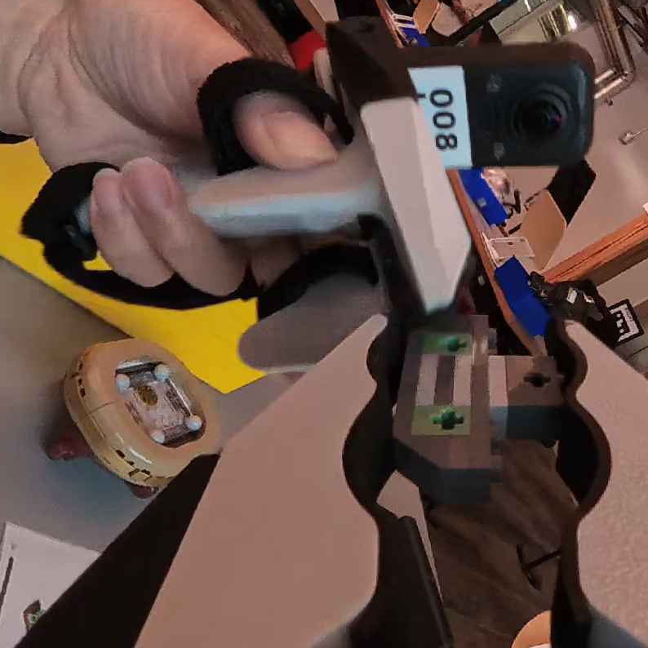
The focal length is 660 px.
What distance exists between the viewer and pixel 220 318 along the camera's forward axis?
0.545m

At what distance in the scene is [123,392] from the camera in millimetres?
450

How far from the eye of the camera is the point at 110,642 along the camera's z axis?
74 mm

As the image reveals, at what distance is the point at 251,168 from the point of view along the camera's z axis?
0.195 meters
